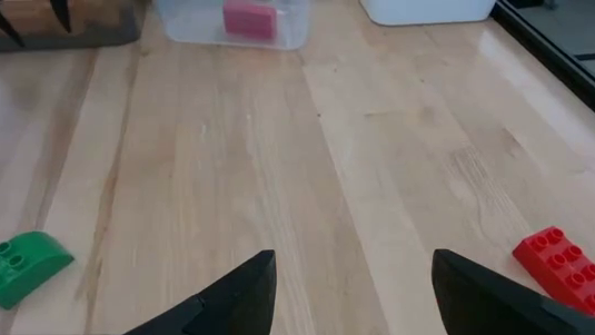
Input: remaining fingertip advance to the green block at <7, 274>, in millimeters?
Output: about 91 millimeters
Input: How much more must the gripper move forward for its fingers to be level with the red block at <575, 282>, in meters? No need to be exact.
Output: about 0.10 meters
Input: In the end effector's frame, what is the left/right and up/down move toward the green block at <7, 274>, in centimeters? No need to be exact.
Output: 20 centimeters to the left, then 6 centimeters down
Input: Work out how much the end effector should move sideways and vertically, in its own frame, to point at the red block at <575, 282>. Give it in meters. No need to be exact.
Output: 0.15 meters to the right, then 0.07 meters down
